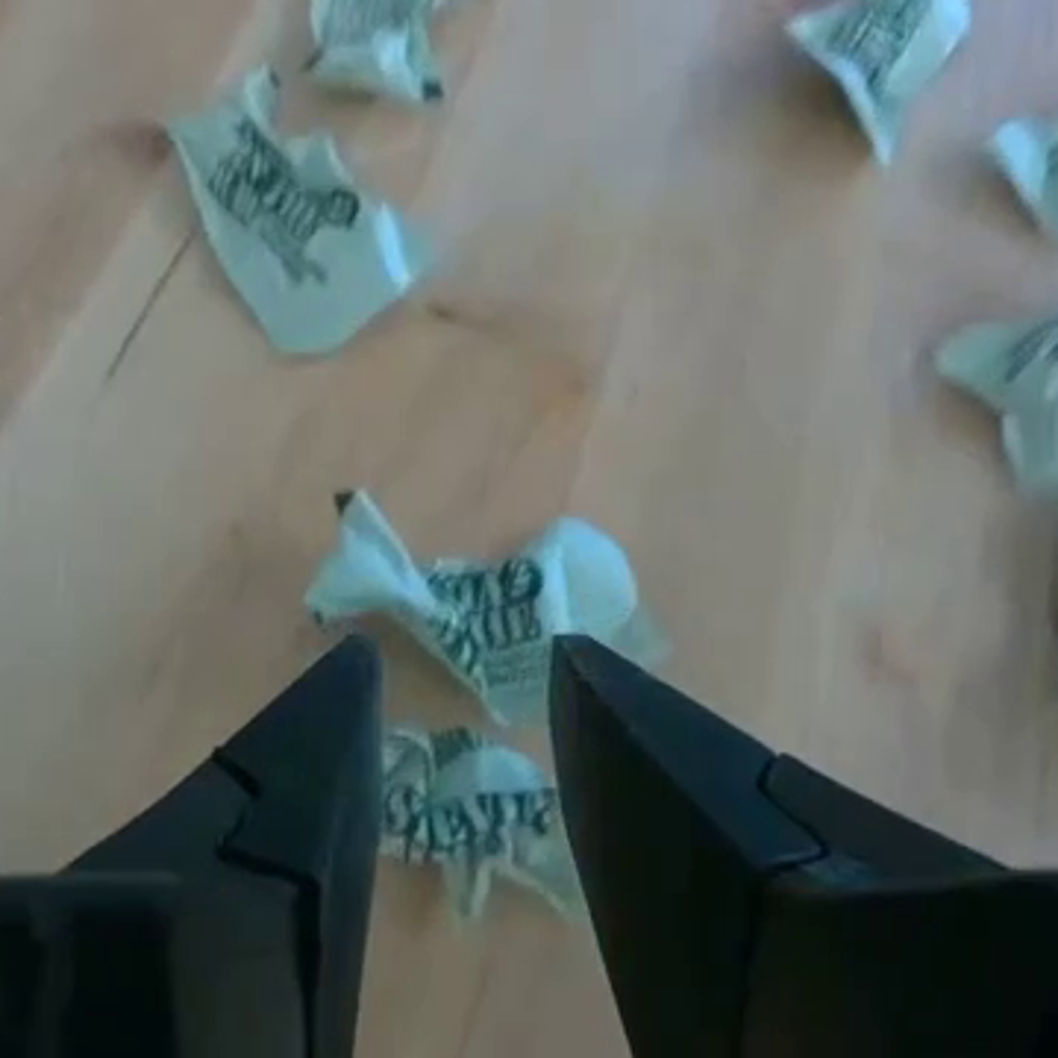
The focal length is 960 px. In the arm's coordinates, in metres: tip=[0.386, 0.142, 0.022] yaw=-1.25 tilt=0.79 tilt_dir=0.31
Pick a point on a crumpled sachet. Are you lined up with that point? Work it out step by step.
Crumpled sachet: pixel (477, 601)
Where the gripper would land if it went straight down: (471, 731)
Offset right in the picture ≈ 0.002 m
Offset up in the picture ≈ 0.019 m
Picture right, in the arm's axes = (cos(yaw), sin(yaw)) = (cos(-1.25), sin(-1.25)) = (0.315, -0.949)
Picture up, in the arm's axes = (-sin(yaw), cos(yaw)) = (0.949, 0.315)
Move = offset right × picture right + offset up × picture up = 0.002 × (0.315, -0.949) + 0.019 × (0.949, 0.315) = (0.019, 0.004) m
Goal = tip + move = (0.386, 0.142) + (0.019, 0.004) = (0.405, 0.146) m
Length of the move = √(0.019² + 0.004²) = 0.019 m
Lined up (within 0.02 m)? 0.019 < 0.02, so yes
